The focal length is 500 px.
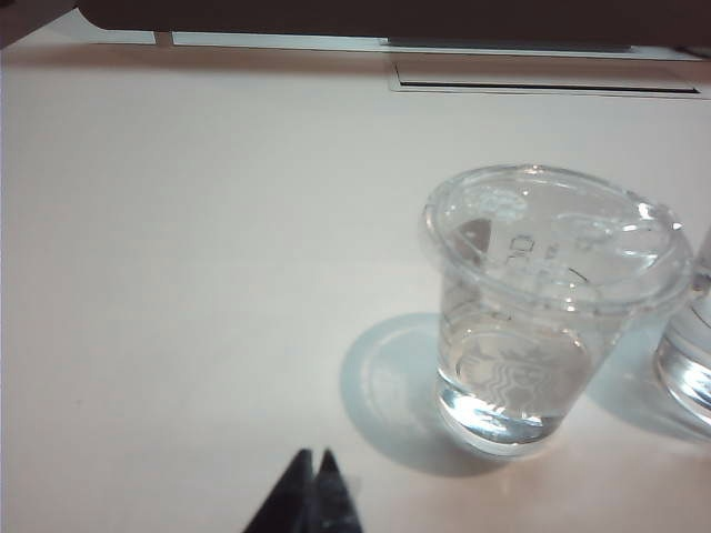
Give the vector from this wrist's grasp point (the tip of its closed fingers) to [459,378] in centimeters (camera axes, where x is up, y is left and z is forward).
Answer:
(-0.9, -4.9, 11.9)

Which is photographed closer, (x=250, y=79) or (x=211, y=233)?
(x=211, y=233)

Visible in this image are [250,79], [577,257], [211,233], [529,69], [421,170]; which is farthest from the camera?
[529,69]

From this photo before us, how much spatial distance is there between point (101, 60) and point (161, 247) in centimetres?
43.6

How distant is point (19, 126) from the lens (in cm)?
48.6

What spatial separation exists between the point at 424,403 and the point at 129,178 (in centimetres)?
31.1

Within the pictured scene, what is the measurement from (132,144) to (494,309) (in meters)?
0.409

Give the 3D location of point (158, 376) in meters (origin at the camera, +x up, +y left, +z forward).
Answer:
(-0.056, 0.106, 0.259)

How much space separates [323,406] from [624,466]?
0.462 feet

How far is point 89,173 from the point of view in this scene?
1.378ft

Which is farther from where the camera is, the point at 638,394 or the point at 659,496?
the point at 638,394

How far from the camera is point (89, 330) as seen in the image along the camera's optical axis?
0.282 meters

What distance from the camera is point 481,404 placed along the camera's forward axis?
8.39 inches

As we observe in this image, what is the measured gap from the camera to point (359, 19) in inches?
27.42

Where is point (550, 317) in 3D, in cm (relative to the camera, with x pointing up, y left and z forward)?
(-1.6, -6.1, 16.5)

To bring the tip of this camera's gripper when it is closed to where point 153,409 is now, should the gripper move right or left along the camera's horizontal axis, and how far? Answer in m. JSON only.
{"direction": "left", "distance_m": 0.092}

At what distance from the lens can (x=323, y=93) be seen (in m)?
0.584

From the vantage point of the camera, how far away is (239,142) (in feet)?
1.567

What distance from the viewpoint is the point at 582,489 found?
8.69 inches

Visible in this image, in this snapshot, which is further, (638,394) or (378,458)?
(638,394)

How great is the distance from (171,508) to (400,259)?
7.90 inches

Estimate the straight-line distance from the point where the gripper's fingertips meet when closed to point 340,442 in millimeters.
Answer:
145

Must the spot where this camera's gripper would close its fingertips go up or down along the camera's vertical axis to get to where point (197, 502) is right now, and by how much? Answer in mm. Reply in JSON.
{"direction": "down", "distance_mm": 59}

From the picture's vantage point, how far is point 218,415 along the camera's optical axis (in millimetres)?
243

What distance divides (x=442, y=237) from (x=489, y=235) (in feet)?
0.085

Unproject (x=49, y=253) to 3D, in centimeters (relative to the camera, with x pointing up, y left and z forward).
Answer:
(0.9, 20.8, 33.4)

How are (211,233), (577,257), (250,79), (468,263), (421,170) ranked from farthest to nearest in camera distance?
(250,79) > (421,170) > (211,233) > (577,257) > (468,263)
